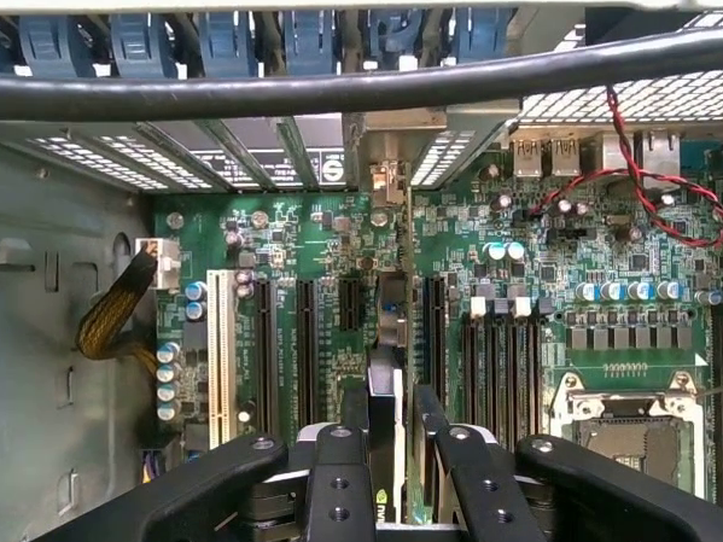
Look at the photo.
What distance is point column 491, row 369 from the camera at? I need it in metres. 0.230
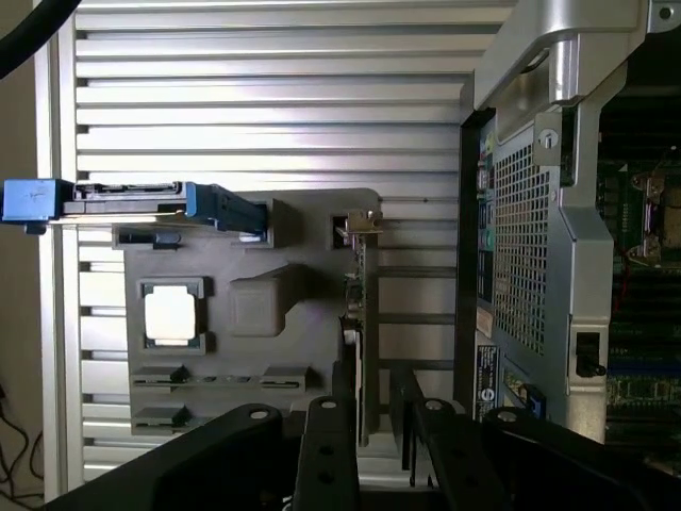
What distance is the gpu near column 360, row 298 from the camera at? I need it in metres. 0.286
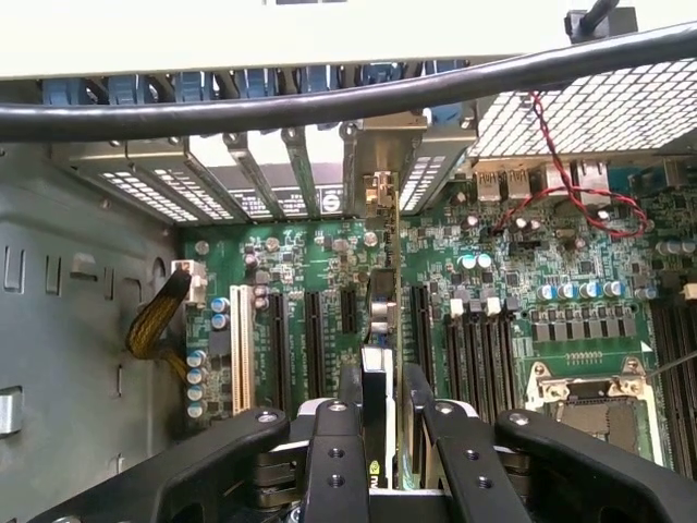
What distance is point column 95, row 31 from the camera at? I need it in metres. 0.107
